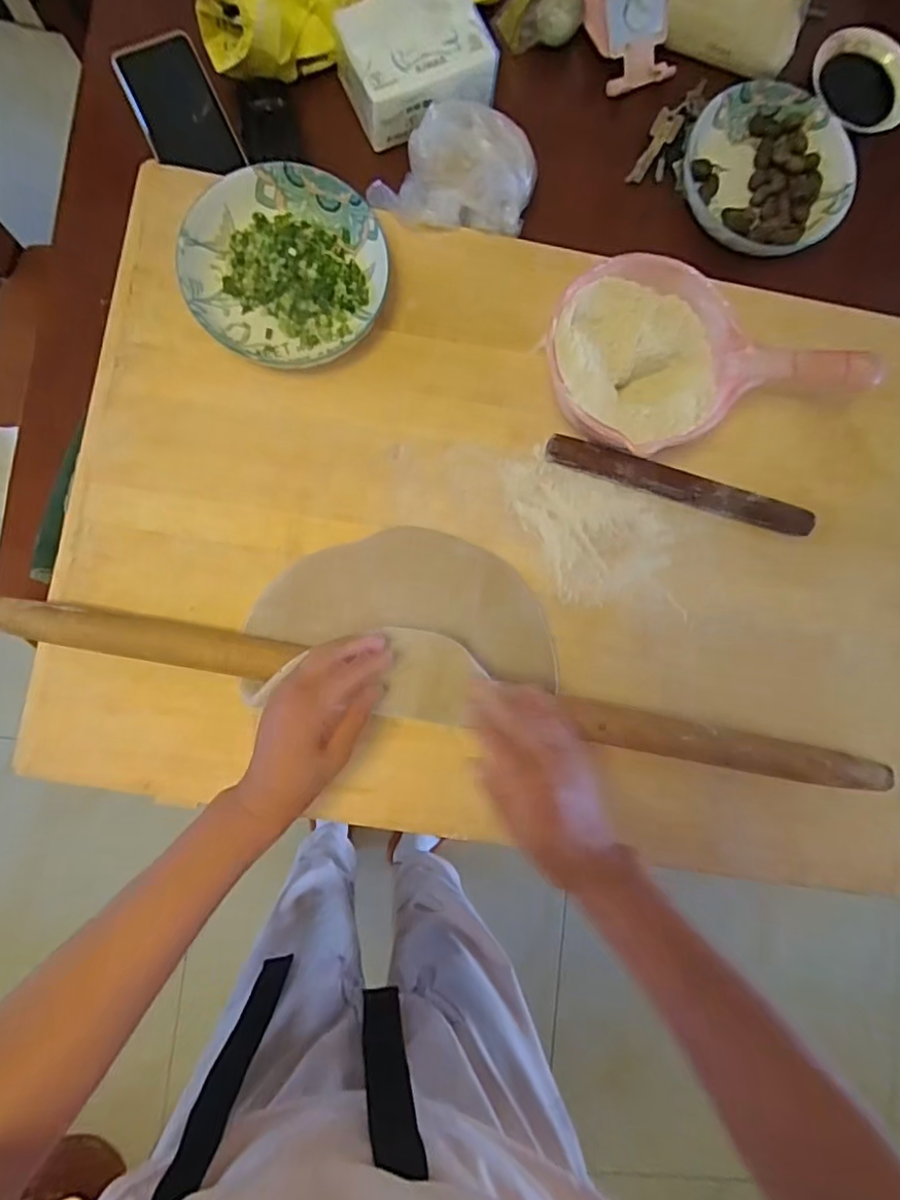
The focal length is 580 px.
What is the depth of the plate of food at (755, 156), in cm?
60.1
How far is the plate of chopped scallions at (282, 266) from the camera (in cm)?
51.4
